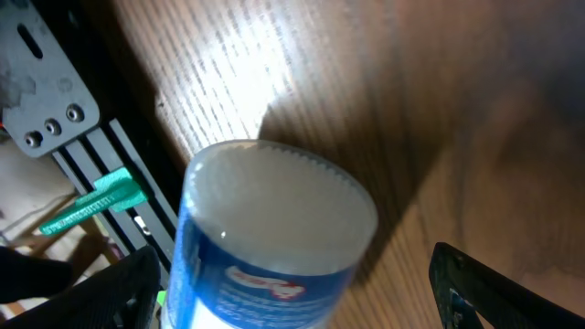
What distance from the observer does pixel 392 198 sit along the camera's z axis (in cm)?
14.9

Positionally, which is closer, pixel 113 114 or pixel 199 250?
pixel 199 250

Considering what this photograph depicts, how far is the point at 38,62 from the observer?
0.132 m

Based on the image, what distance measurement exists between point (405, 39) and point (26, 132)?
0.180 m

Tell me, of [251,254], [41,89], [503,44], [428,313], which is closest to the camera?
[251,254]

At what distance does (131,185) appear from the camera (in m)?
0.158

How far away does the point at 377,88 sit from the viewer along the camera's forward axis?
130 mm

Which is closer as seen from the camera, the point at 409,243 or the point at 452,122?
the point at 452,122

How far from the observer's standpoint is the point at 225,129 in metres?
0.158

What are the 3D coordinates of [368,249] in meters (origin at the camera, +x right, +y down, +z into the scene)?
(0.044, 0.048, 0.165)

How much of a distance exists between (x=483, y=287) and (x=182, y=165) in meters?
0.155

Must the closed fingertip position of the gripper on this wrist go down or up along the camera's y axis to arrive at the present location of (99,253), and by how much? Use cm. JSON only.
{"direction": "down", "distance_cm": 2.6}

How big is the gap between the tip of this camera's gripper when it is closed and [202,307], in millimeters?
31

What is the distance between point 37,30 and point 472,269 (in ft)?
0.609

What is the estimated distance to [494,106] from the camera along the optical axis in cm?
12.1

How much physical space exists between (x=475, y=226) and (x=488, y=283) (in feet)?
0.288

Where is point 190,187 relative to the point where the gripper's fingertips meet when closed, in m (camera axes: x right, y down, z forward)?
(-0.033, -0.027, 0.004)

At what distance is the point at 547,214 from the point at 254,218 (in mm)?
133

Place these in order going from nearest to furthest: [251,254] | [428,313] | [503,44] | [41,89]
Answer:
[251,254]
[503,44]
[41,89]
[428,313]

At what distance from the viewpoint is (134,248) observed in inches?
7.42

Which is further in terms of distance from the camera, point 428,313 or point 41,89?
point 428,313

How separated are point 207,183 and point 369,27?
90 millimetres

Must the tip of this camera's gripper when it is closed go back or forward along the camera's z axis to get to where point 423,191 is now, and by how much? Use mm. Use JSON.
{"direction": "forward", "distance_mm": 48}

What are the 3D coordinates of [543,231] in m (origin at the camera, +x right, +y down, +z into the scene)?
(0.117, 0.032, 0.136)

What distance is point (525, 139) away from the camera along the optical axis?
0.123 metres

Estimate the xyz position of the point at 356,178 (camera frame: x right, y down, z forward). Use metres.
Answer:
(0.034, 0.008, 0.150)

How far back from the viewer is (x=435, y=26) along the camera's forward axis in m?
0.115
